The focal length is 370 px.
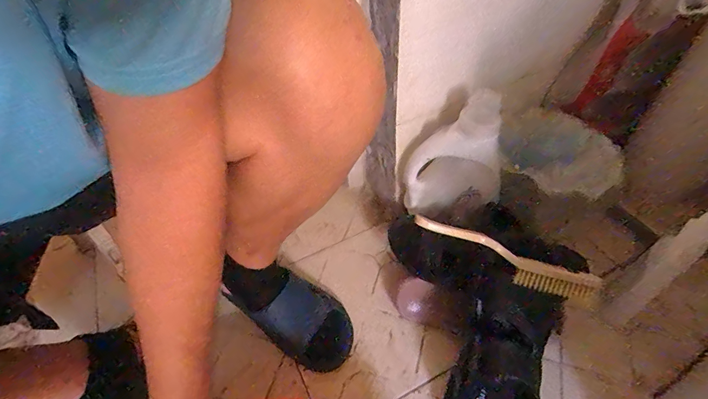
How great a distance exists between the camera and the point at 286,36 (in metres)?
0.263

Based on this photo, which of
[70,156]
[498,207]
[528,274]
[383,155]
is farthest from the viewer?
[383,155]

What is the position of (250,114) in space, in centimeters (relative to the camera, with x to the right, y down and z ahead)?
(-8.2, -6.7, 29.6)

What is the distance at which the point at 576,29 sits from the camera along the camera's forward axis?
414 millimetres

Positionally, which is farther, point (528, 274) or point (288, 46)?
point (528, 274)

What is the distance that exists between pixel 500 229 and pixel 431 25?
340mm

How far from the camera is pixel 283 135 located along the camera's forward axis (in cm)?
30.6

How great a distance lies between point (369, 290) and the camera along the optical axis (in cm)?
66.6

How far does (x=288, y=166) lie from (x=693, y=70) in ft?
1.090

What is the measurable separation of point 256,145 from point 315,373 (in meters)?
0.429

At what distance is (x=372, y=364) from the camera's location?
0.603 m

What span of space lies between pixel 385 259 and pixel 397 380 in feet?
0.646

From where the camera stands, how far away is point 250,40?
0.879 ft

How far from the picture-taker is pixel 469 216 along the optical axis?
2.080 feet

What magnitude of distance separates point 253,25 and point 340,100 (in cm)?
8.0

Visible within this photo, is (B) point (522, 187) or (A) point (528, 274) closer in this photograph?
(A) point (528, 274)

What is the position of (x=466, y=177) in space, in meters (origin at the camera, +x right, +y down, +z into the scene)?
(0.182, -0.035, 0.601)

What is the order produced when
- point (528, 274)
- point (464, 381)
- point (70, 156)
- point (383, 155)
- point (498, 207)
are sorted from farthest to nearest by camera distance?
1. point (383, 155)
2. point (498, 207)
3. point (464, 381)
4. point (528, 274)
5. point (70, 156)

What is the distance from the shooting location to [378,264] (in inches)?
26.78

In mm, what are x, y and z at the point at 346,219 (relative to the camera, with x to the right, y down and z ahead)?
(-15, 39, 736)

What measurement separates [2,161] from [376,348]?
0.534 meters

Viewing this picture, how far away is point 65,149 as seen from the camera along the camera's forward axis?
256 millimetres

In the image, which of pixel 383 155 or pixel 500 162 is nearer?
pixel 500 162
